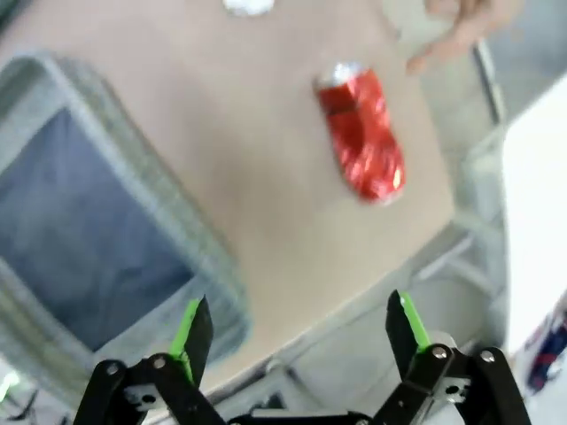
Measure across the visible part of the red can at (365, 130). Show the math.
Real size ~ 5.7 cm
Edges: (332, 141), (390, 123)
Size in the image = sqrt((390 - 332)**2 + (141 - 123)**2) = 61 px
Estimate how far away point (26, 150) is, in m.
0.221
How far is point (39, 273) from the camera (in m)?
0.259
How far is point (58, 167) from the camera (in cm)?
23.6
